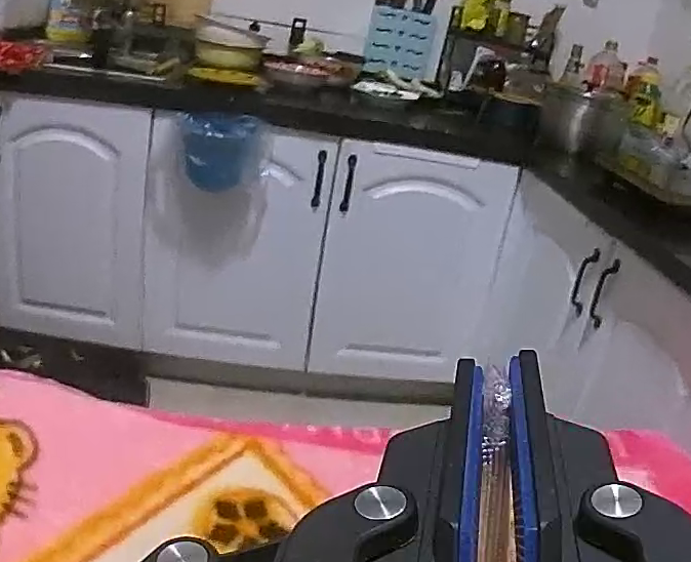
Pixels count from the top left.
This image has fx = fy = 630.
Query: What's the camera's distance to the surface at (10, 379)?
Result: 1.9 feet
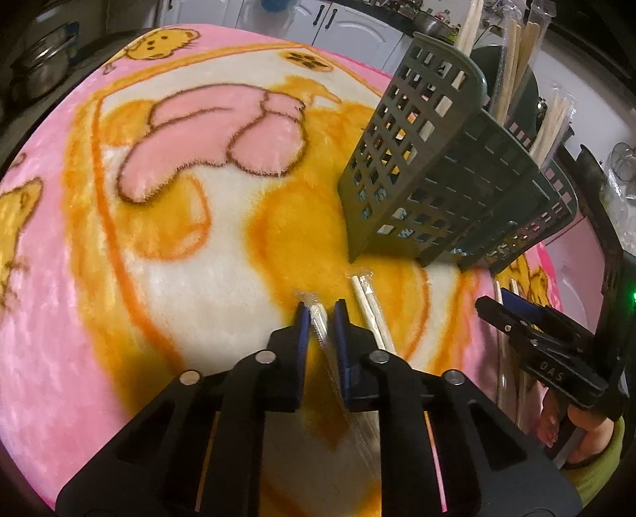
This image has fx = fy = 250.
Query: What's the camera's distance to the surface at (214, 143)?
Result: 0.5 feet
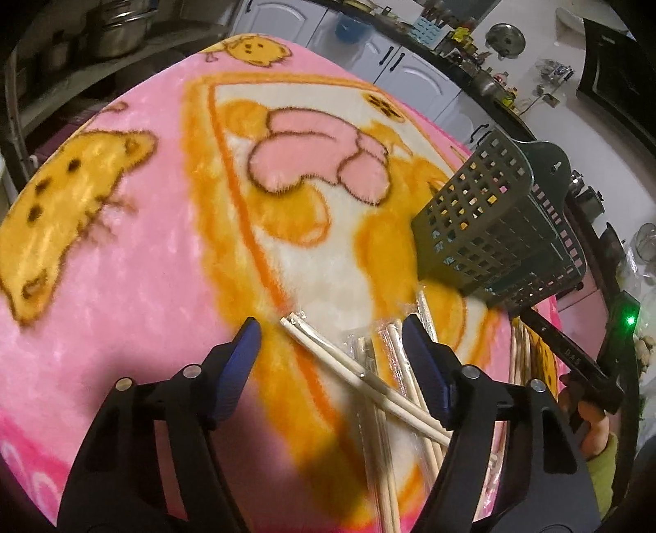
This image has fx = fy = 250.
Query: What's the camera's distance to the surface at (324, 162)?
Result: 0.7 feet
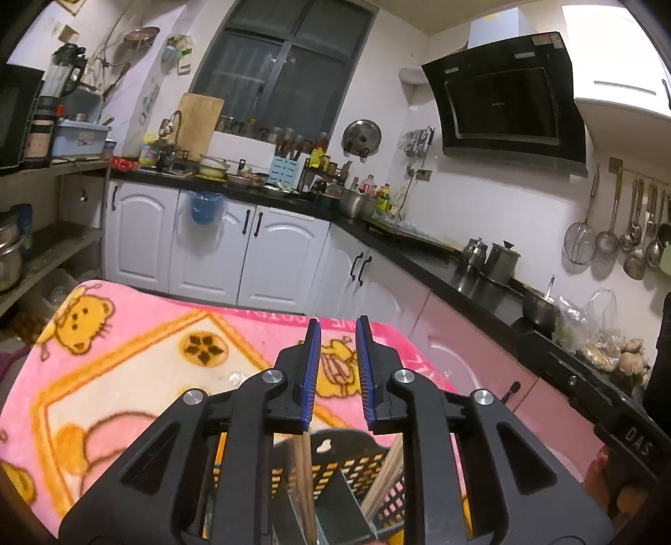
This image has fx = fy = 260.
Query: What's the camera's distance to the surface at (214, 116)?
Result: 4.6 feet
